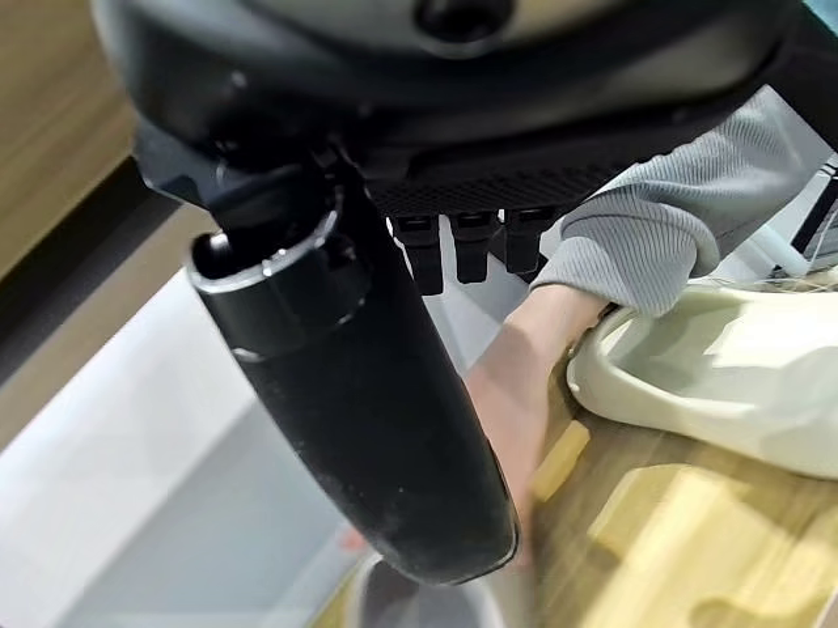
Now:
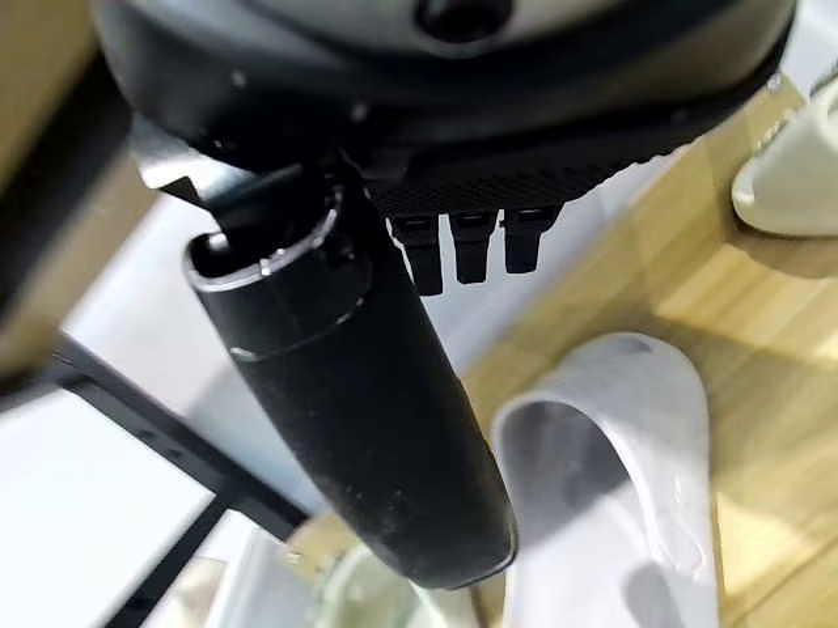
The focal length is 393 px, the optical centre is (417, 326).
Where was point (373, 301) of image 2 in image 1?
on the gripper
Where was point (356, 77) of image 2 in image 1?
on the gripper
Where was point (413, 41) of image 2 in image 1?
on the gripper
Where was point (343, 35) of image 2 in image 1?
on the gripper
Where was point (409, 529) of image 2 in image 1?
on the gripper
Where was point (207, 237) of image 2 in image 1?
on the gripper
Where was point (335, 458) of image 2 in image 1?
on the gripper
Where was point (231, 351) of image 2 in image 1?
on the gripper
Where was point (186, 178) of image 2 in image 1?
on the gripper
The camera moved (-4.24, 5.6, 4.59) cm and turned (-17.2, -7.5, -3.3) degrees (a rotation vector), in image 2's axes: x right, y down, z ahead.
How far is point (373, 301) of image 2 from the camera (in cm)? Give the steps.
Match in image 1: it moves with the camera, so can't triangulate
Estimated depth ~ 6.3 cm
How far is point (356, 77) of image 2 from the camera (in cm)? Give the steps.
Match in image 1: it moves with the camera, so can't triangulate
Estimated depth ~ 4.2 cm
